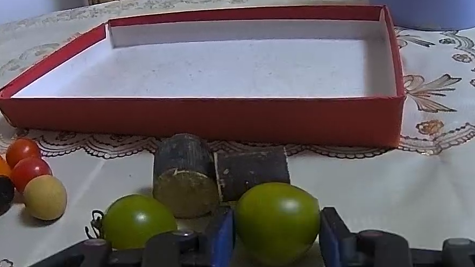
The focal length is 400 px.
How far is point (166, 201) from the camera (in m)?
0.18
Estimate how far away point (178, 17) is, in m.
0.41
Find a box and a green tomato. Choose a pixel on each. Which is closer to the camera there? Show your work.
Box: pixel (307, 73), depth: about 32.2 cm
Green tomato: pixel (277, 219), depth: about 13.0 cm
Comparison: 13.0 < 32.2
Answer: green tomato
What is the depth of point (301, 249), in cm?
13.3
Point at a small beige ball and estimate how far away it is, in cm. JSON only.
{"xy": [44, 195], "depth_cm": 18.9}
